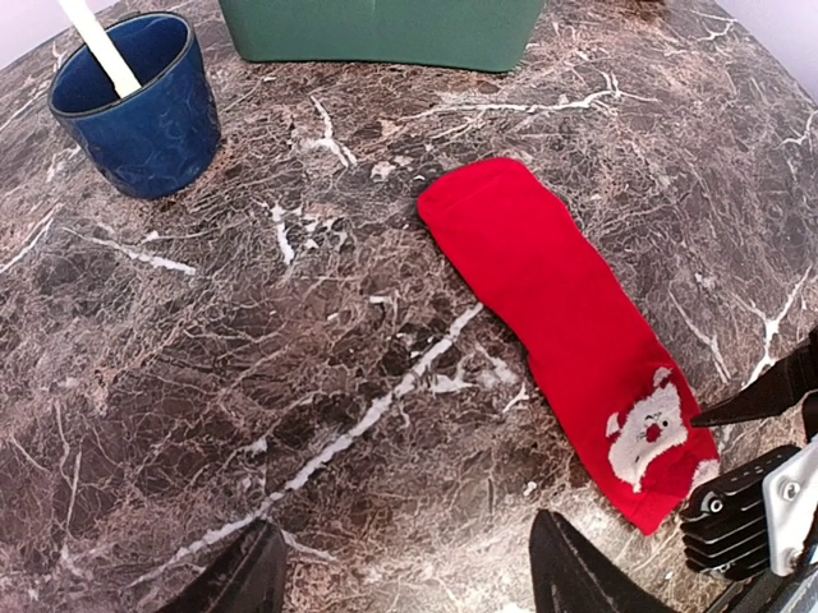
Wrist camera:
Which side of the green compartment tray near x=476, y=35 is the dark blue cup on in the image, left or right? left
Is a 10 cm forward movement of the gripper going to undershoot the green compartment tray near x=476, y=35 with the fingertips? yes
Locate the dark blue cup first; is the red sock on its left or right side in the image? right
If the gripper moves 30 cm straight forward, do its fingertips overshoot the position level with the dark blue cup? yes
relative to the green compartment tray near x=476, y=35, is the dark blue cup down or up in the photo down
